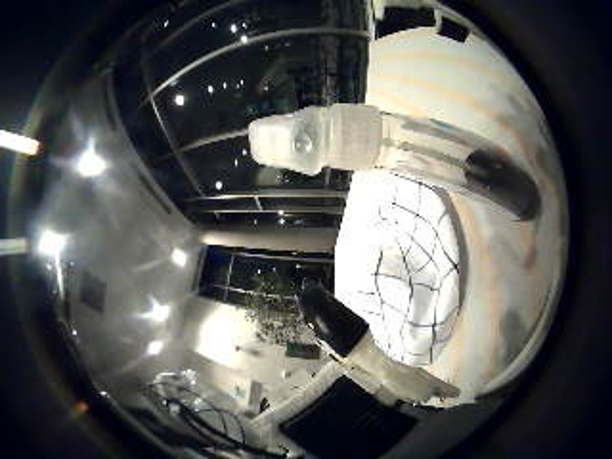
is the spot at pixel (211, 217) further away than 2 metres from cam
Yes or no?

yes

Need the farther of the spot at pixel (194, 176) and the spot at pixel (262, 339) from the camera. Reply in plain English.

It would be the spot at pixel (194, 176).

How far is the spot at pixel (174, 190) from the spot at pixel (203, 199)? No need to be exact. Reply in plain English.

Somewhere around 0.8 metres.

Please determine how far apart the spot at pixel (262, 339) and the spot at pixel (272, 352) are. No need to be exact. Reply in plain English.

Roughly 1.0 metres.

How far away does the spot at pixel (303, 228) sit from the point where this was shot? No need to be exact. Reply in plain English.

The spot at pixel (303, 228) sits about 3.3 metres away.

Please give distance of the spot at pixel (211, 217) from the spot at pixel (194, 176). No need to be exact. Reply in plain English.

Roughly 1.4 metres.

Judging by depth only, is the spot at pixel (174, 190) nearer to the viewer than the spot at pixel (272, 352)? Yes or no?

no

